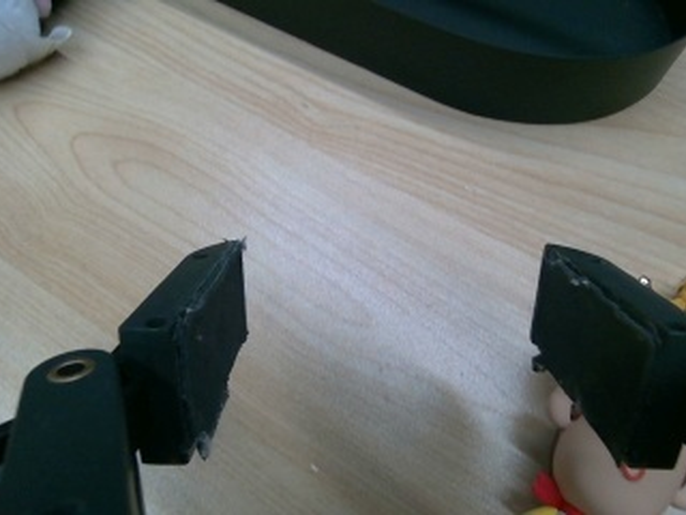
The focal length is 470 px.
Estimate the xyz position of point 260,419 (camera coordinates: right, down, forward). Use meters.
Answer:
(-0.021, 0.042, 0.120)

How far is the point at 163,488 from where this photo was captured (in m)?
0.11

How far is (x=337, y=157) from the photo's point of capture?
0.17 meters

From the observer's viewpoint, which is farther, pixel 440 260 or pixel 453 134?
pixel 453 134

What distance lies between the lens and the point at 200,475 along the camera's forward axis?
11.3 centimetres

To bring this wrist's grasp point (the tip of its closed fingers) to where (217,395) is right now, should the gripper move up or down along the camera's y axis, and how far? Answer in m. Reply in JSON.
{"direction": "down", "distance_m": 0.018}

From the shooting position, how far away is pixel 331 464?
115 millimetres

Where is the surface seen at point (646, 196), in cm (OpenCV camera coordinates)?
(10.7, -2.2, 16.2)

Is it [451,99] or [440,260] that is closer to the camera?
[440,260]

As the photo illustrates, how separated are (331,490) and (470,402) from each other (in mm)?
42

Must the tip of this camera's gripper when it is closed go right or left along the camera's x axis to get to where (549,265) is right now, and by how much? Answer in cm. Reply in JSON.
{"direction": "right", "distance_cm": 3.0}

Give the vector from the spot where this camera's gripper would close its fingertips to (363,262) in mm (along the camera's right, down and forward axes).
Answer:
(-4, -5, 33)

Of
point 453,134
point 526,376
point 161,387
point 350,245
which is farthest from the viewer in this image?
point 453,134

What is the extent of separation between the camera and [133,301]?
0.445 ft

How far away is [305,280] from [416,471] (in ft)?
0.20

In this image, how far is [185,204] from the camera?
0.507 feet

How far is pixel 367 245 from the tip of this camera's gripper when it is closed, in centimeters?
3.7

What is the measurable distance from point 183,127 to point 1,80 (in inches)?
3.05

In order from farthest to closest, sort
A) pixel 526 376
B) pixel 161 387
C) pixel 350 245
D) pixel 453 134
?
pixel 453 134, pixel 350 245, pixel 526 376, pixel 161 387

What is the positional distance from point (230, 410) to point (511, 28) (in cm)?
19.6

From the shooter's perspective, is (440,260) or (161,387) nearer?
(161,387)

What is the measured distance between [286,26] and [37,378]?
7.06 inches

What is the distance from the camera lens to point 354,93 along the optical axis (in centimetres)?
18.4

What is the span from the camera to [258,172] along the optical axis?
16.2 cm

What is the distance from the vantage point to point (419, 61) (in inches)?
6.83

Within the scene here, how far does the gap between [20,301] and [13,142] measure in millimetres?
66

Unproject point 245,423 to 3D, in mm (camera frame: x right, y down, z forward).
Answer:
(-25, 42, 119)
